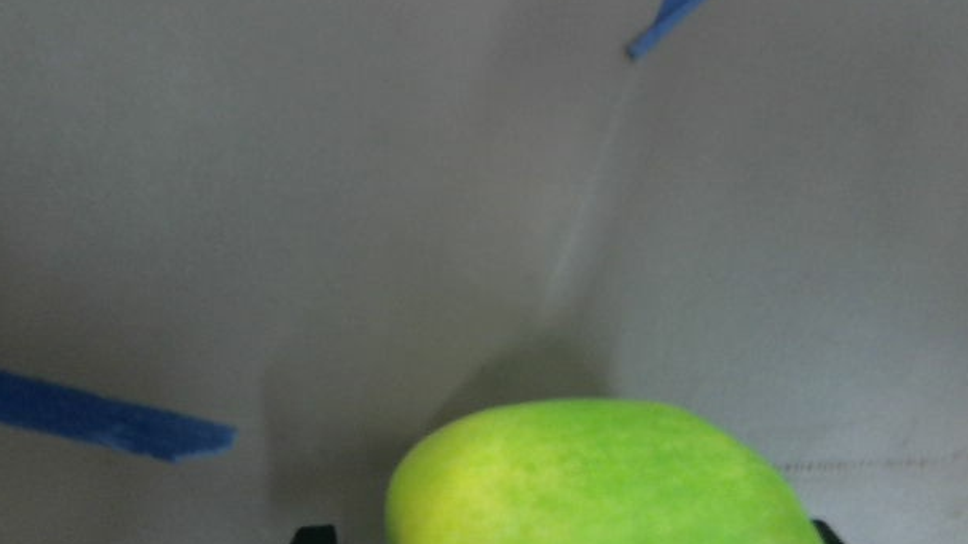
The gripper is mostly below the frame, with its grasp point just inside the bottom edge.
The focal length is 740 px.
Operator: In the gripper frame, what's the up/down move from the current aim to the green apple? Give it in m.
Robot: Up by 0.021 metres
